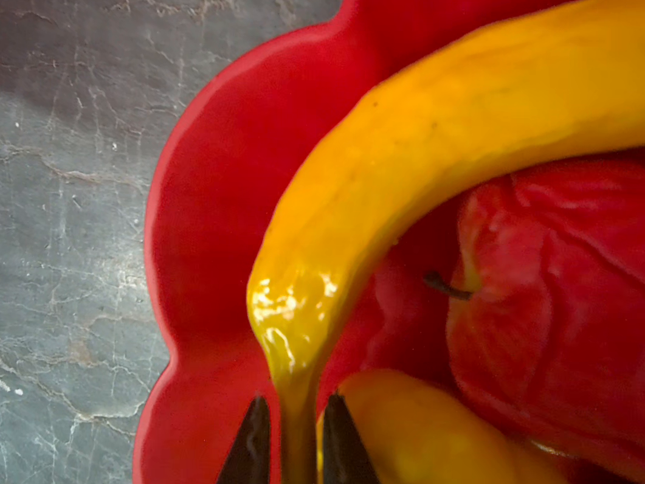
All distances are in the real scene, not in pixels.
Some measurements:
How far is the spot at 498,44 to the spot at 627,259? 4.4 cm
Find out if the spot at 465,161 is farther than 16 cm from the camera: no
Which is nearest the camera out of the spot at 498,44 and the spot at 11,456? the spot at 498,44
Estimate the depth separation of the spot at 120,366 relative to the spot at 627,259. 9.2 cm
